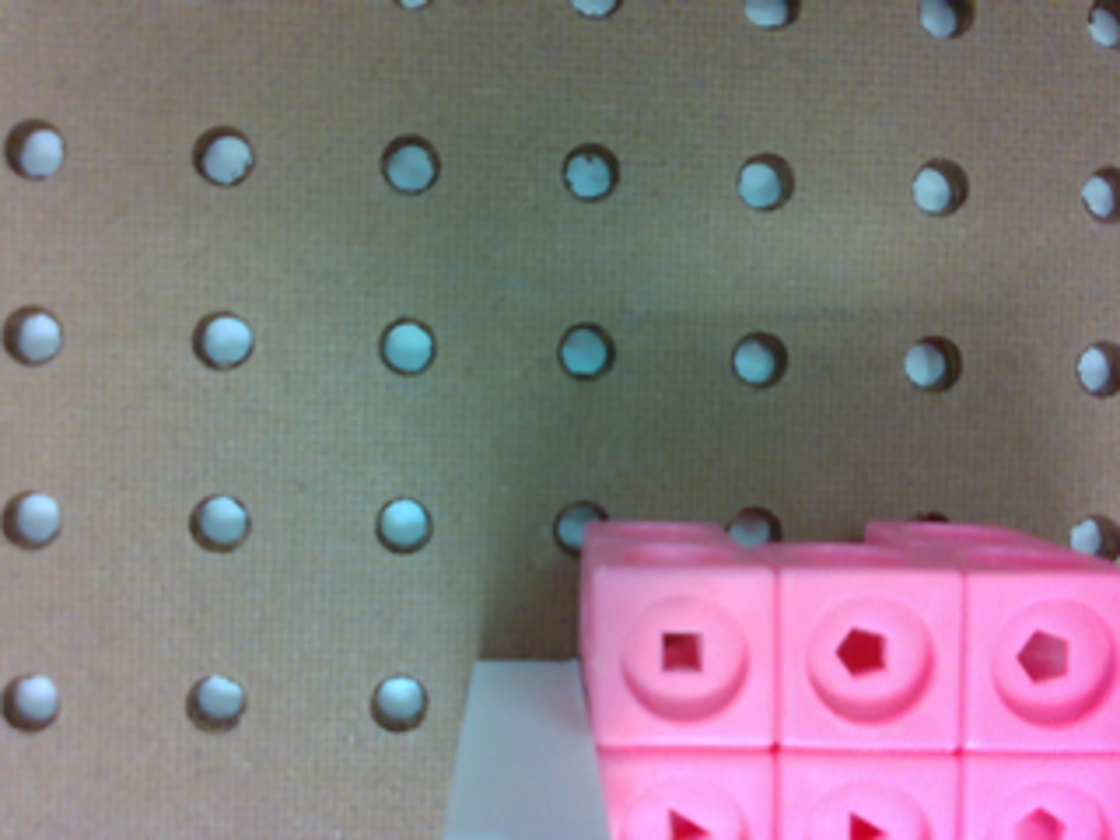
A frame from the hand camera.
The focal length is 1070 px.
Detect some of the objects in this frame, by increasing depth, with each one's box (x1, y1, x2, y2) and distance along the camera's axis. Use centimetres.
- white plastic part: [18, 130, 63, 178], 15.0 cm
- white plastic part: [18, 312, 63, 364], 15.0 cm
- white plastic part: [14, 494, 60, 546], 15.0 cm
- white plastic part: [203, 136, 252, 186], 15.1 cm
- white plastic part: [203, 315, 256, 368], 15.1 cm
- white plastic part: [200, 497, 248, 546], 15.2 cm
- white plastic part: [385, 144, 438, 192], 15.3 cm
- white plastic part: [385, 322, 434, 374], 15.3 cm
- white plastic part: [378, 500, 430, 550], 15.4 cm
- white plastic part: [914, 168, 952, 214], 15.8 cm
- white plastic part: [906, 343, 948, 388], 15.9 cm

